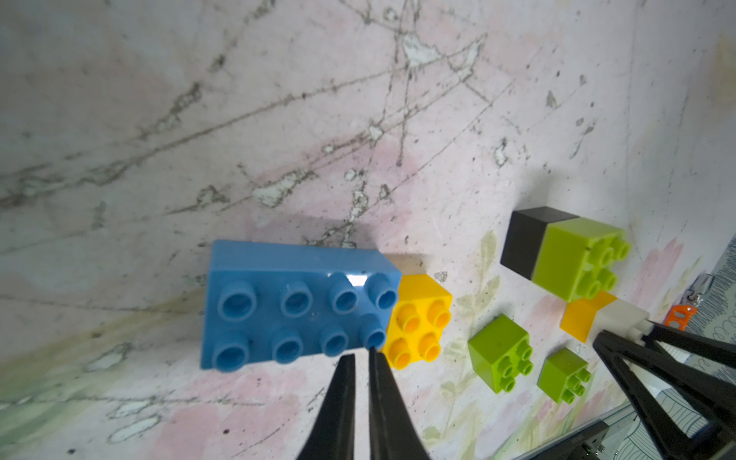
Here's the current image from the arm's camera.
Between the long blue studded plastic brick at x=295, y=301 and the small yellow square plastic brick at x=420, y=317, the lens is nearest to the long blue studded plastic brick.
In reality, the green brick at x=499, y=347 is 40 mm wide.
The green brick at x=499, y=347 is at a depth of 156 mm.
